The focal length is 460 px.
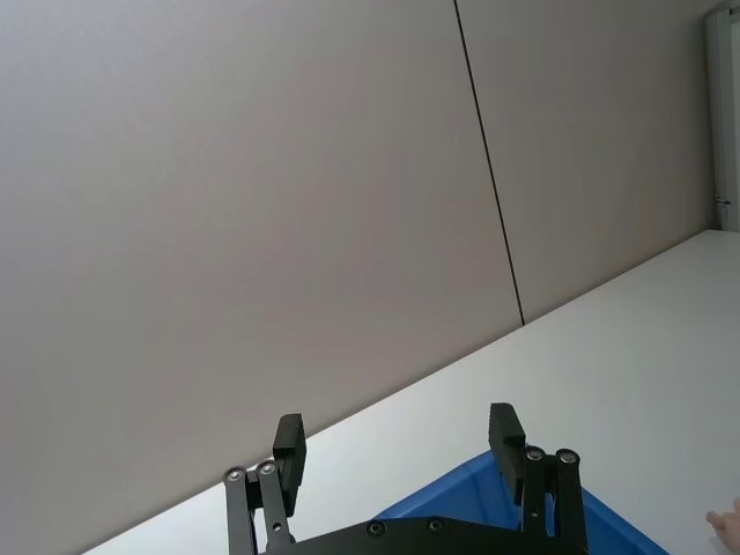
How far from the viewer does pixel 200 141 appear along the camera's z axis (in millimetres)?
472

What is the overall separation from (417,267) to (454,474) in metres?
0.299

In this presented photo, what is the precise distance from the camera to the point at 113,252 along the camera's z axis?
45.6cm

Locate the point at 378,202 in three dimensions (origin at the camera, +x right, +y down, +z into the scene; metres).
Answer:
(0.008, -0.084, 0.564)

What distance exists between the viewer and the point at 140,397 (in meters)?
0.487

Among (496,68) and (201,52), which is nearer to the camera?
(201,52)

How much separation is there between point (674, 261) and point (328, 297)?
0.576 meters

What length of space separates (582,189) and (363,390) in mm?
444

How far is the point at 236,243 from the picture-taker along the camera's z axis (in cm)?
50.3

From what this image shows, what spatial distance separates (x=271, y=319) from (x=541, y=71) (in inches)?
19.41

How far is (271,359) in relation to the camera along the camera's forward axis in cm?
54.0

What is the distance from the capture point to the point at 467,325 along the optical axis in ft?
2.135

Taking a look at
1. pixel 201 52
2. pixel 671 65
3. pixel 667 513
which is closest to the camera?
pixel 667 513

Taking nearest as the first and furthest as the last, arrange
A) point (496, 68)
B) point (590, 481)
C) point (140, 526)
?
point (590, 481), point (140, 526), point (496, 68)

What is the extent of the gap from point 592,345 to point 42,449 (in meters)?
0.638

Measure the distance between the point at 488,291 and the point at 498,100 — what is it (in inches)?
10.37

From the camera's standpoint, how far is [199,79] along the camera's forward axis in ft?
1.519

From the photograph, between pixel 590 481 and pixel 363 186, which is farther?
pixel 363 186

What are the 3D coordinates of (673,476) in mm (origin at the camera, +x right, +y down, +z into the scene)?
(253, 173, 379)

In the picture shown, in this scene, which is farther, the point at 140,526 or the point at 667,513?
the point at 140,526

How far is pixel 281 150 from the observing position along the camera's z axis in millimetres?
507

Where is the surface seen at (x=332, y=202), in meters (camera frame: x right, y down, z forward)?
(-0.047, -0.080, 0.540)

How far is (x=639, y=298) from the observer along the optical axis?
65.7cm
